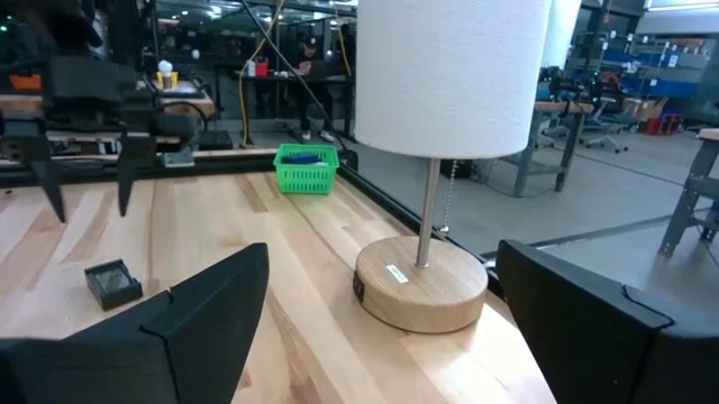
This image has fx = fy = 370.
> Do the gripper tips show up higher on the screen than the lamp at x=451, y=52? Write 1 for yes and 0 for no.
0
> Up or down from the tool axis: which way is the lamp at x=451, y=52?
Up
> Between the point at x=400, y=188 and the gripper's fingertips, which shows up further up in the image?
The point at x=400, y=188
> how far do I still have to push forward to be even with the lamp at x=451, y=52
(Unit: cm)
Approx. 17.5 cm
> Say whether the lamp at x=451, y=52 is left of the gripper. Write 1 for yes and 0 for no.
0
